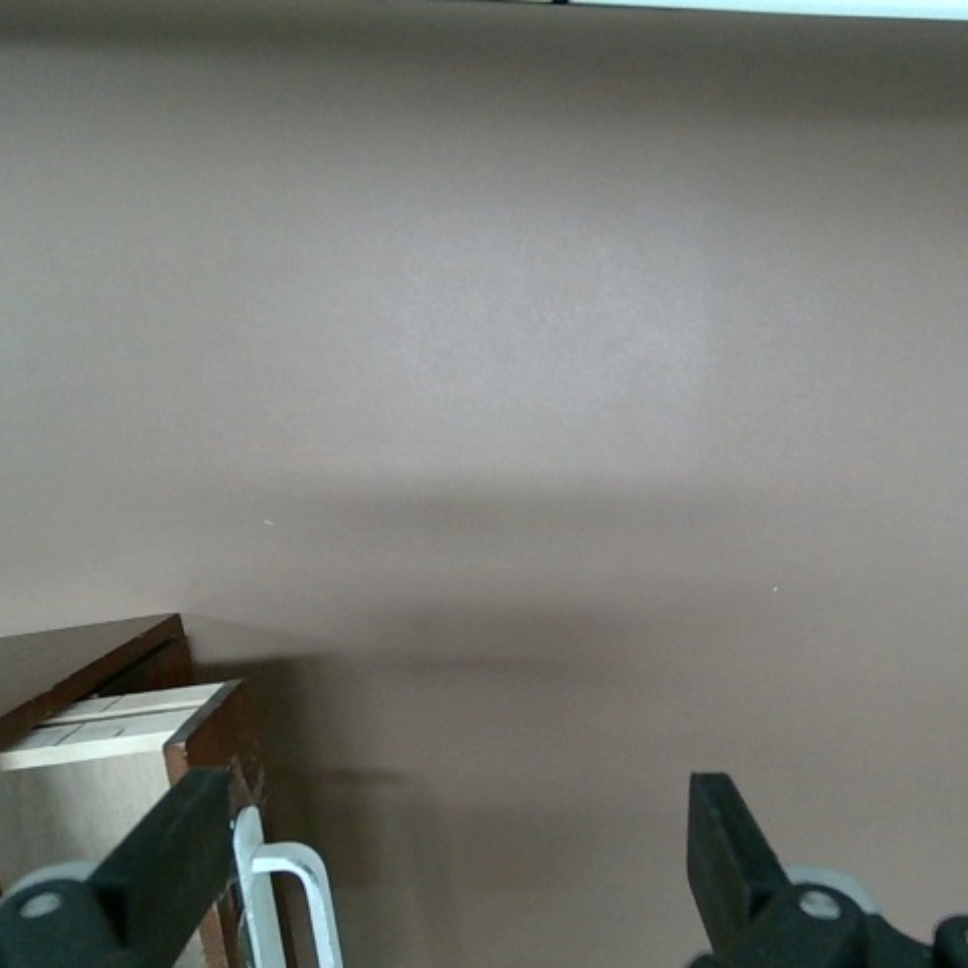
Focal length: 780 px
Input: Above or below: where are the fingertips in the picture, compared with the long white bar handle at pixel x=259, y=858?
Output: Above.
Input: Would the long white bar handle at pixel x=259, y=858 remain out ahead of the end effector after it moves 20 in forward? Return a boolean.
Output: False
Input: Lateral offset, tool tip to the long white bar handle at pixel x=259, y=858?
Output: 106 mm to the left.
